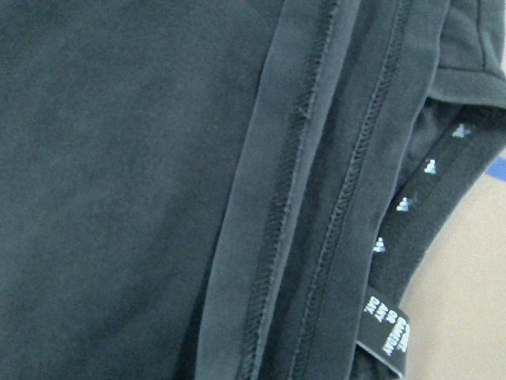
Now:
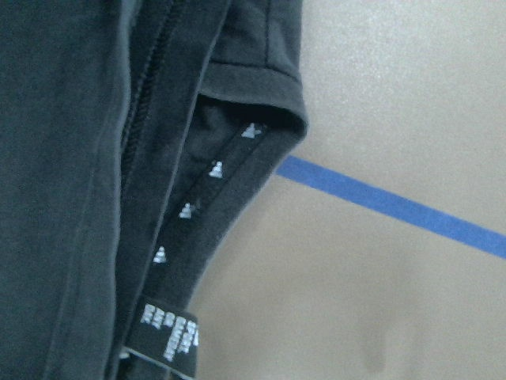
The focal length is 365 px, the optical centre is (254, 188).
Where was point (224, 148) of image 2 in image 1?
[435, 147]
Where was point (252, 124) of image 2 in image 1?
[461, 125]
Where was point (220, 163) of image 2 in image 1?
[433, 161]
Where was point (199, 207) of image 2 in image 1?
[416, 200]
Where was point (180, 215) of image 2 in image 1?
[398, 209]
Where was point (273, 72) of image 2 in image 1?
[491, 76]
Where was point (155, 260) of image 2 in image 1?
[375, 249]
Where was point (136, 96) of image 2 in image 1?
[373, 96]
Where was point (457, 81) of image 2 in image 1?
out of view
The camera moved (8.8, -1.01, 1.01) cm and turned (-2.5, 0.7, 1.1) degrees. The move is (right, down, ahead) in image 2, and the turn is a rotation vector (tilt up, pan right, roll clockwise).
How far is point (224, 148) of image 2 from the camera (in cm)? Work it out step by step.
In image 1: (435, 147)
Lens distortion: small
Corrected for the turn = (435, 147) rotated by (2.5, -0.7, -1.1) degrees = (430, 128)
Disparity in x = 430 − 224 = 206 px
Pixels from centre = 430 − 254 = 176 px
Depth = (focal length × move right − pixels from centre × move ahead) / disparity = (365 × 8.8 − 176 × 1.01) / 206 = (3212 − 177.76) / 206 = 3034.24 / 206 = 14.7 cm
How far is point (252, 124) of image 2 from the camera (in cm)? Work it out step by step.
In image 1: (461, 125)
Lens distortion: small
Corrected for the turn = (461, 125) rotated by (2.5, -0.7, -1.1) degrees = (456, 105)
Disparity in x = 456 − 252 = 204 px
Pixels from centre = 456 − 254 = 202 px
Depth = (focal length × move right − pixels from centre × move ahead) / disparity = (365 × 8.8 − 202 × 1.01) / 204 = (3212 − 204.02) / 204 = 3007.98 / 204 = 14.7 cm
